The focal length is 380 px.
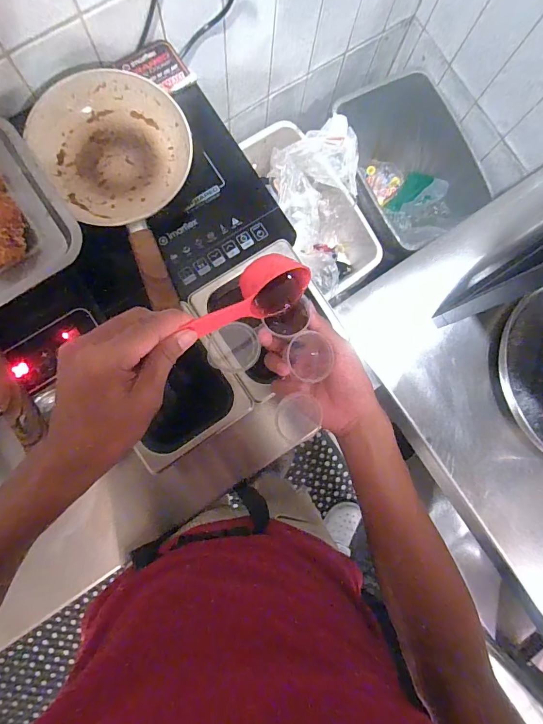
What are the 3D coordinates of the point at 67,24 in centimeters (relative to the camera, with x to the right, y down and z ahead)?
(-25.1, -41.5, 47.4)

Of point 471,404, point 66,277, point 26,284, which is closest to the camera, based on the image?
point 26,284

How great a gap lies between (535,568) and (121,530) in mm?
637

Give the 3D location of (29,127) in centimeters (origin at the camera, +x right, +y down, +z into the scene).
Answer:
(-30.7, -29.6, 48.6)

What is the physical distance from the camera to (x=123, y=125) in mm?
530

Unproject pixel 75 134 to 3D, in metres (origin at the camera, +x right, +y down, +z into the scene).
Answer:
(-0.268, -0.310, 0.524)

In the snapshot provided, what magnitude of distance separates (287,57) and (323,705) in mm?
999

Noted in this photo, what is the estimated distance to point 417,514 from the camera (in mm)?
365

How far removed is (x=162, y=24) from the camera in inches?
21.29

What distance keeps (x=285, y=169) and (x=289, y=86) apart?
183 mm

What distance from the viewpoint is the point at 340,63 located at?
0.867 meters

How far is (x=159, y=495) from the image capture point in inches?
22.28

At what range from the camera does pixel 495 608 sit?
1.173m

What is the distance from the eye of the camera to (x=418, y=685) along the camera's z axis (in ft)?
1.102

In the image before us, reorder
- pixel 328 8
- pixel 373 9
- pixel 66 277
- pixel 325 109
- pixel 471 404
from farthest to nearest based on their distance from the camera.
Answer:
pixel 325 109 > pixel 373 9 > pixel 328 8 > pixel 471 404 > pixel 66 277

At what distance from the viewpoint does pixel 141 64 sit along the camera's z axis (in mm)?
543

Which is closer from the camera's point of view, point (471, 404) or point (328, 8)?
point (471, 404)

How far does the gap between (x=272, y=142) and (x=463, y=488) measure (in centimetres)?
81.4

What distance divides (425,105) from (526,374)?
0.744m

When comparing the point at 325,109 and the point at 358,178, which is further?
the point at 325,109

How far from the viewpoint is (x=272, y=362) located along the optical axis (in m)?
0.378

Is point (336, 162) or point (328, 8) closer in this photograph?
point (328, 8)

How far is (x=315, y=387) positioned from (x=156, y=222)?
1.043ft
